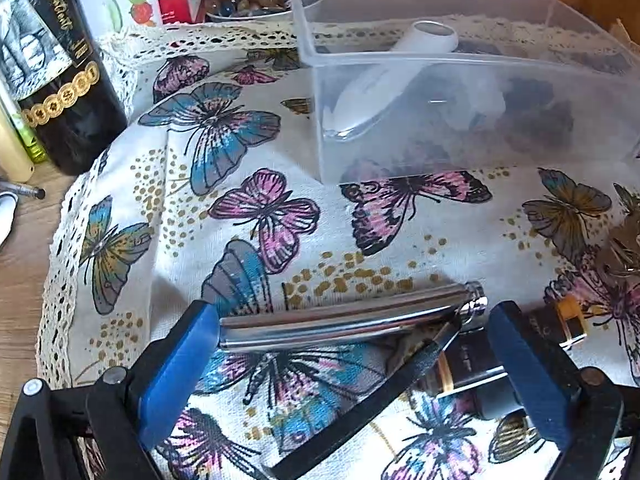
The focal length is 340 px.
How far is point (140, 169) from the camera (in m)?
0.17
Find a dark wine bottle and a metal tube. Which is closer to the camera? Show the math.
Dark wine bottle: at (83, 103), depth ≈ 15.3 cm
Metal tube: at (361, 320), depth ≈ 12.0 cm
Comparison: 12.0 < 15.3
Answer: metal tube
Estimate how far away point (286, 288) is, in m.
0.14
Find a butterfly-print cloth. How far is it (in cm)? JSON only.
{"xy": [209, 203], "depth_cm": 15.8}
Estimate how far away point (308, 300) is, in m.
0.13
